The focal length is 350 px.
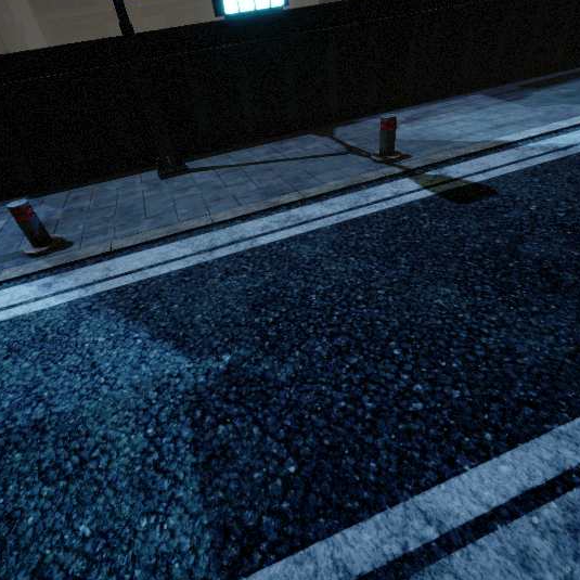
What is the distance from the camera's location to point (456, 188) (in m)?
4.39

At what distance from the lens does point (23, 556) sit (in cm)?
161

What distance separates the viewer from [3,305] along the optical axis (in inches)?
135

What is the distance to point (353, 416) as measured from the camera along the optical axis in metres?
2.04

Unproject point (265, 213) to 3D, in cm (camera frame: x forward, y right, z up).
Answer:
(452, -33, 98)

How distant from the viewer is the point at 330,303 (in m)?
2.90

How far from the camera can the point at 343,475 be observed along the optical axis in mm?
1779

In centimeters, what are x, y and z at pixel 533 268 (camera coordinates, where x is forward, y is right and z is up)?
(298, 204, 17)

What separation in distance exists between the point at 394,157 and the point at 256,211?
237 centimetres

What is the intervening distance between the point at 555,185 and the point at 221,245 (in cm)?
389

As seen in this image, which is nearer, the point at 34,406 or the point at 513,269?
the point at 34,406

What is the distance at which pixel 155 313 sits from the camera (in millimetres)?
3042

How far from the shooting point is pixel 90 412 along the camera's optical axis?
7.41 ft

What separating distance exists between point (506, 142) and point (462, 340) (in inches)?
175

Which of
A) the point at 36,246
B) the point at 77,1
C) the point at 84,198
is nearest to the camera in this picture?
the point at 36,246

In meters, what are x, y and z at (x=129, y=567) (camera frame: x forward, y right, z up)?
(1.54, -0.75, -1.29)

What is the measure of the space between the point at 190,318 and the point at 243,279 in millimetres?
656

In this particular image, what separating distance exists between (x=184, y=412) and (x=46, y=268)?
2929 millimetres

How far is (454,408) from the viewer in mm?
2021

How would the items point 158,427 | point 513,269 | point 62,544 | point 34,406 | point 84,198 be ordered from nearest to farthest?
point 62,544, point 158,427, point 34,406, point 513,269, point 84,198

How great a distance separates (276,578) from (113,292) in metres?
2.86

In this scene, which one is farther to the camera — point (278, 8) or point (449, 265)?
point (278, 8)

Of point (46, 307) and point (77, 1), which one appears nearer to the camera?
point (46, 307)
